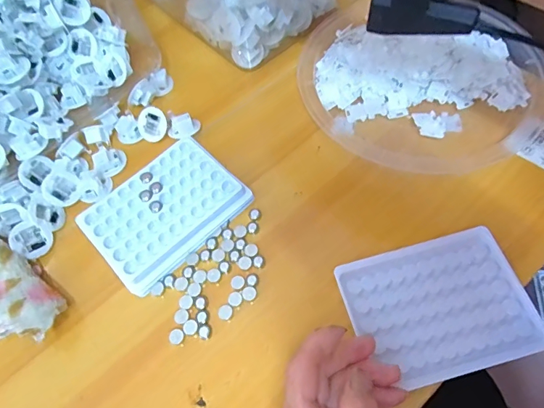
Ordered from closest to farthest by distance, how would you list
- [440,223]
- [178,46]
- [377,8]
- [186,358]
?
[377,8] → [186,358] → [440,223] → [178,46]

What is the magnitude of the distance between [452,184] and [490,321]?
11.5 centimetres

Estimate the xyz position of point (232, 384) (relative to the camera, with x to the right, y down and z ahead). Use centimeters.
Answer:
(-2.9, 13.1, 30.6)

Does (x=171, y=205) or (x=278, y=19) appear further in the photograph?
(x=278, y=19)

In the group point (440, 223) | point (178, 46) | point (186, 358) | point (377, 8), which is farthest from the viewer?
point (178, 46)

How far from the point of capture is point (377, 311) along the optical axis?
12.64 inches

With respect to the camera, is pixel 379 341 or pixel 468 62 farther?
pixel 468 62

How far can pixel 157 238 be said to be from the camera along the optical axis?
0.347 m

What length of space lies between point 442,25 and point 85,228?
314 mm

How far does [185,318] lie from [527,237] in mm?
284

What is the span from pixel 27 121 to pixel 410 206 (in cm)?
35.2

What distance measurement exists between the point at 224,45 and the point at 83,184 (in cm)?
19.8

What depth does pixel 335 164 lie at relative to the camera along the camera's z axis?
0.382m

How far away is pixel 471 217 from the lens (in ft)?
1.159

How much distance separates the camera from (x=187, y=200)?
1.188 feet

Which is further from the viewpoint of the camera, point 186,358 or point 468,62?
point 468,62

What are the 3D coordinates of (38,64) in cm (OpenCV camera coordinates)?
(-22.6, -13.4, 40.3)

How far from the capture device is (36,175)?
15.26 inches

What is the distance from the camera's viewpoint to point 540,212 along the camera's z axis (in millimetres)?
359

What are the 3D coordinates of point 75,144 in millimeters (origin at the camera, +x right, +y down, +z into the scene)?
(-186, -57, 395)

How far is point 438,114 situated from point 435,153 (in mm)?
46

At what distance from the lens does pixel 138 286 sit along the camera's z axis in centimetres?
33.5

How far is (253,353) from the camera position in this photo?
319mm
